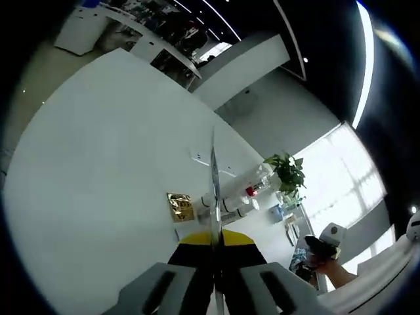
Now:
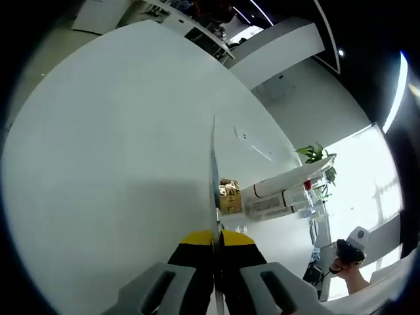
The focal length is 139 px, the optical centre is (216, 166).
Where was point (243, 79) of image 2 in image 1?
[210, 97]
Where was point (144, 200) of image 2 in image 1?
[113, 210]
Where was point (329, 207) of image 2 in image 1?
[307, 210]
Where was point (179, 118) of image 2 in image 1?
[138, 148]
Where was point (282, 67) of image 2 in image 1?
[248, 81]
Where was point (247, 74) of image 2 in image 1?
[214, 92]
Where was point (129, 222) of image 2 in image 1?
[104, 224]
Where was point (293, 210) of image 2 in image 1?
[241, 215]
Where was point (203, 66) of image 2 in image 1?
[164, 94]
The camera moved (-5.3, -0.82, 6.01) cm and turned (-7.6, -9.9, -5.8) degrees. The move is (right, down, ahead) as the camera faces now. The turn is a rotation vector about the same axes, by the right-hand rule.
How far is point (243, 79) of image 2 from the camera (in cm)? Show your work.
Match in image 1: (210, 97)
Lens distortion: too large to triangulate
Estimated depth ~ 219.6 cm
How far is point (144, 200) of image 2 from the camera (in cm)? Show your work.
Match in image 1: (113, 210)
Lens distortion: too large to triangulate
Estimated depth ~ 13.3 cm
